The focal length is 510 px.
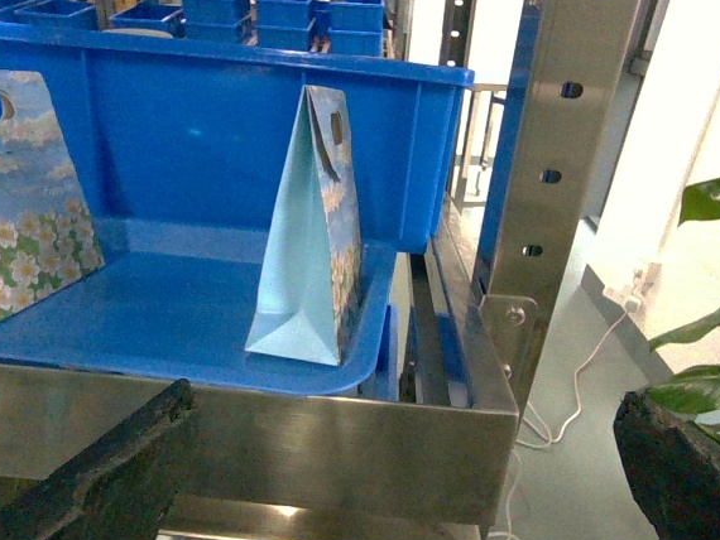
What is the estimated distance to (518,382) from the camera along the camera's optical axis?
1.225ft

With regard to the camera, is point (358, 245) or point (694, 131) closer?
point (358, 245)

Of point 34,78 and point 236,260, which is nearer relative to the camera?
point 34,78

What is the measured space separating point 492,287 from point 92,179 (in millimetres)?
371

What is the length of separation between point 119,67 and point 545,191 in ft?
1.20

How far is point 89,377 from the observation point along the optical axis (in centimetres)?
24.1

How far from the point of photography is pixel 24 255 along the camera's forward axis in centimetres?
34.8

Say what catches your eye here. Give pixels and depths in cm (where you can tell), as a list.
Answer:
- plant (719, 197): 84.2 cm
- flower gift bag (18, 211): 34.6 cm
- blue tray (164, 324)
- steel post (567, 159): 29.7 cm

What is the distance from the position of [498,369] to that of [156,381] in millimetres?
171

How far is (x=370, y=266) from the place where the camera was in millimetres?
426

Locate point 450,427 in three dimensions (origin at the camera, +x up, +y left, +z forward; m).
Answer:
(-0.072, -0.041, 0.231)

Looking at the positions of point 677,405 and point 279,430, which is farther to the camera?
point 677,405

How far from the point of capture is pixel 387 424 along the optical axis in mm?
233

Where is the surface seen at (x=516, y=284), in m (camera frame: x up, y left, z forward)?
(-0.010, -0.104, 0.338)

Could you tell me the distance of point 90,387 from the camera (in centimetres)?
24.1

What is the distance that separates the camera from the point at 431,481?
23.9cm

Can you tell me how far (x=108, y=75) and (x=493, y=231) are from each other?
35.1cm

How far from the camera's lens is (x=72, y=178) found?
0.40m
